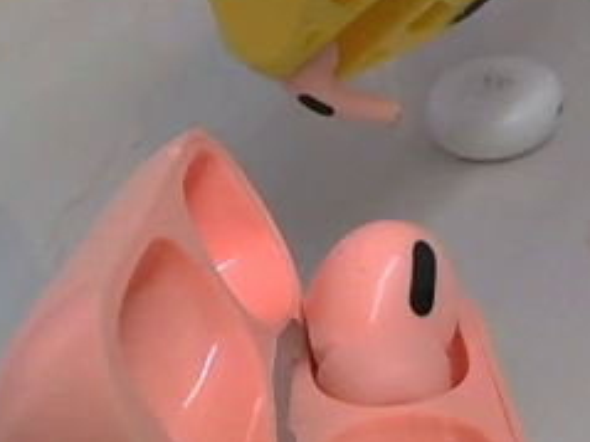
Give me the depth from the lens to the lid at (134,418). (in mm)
55 millimeters
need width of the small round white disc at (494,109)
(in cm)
4.7 centimeters
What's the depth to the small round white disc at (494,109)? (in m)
0.336 meters
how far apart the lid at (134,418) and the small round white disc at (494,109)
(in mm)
290 millimeters
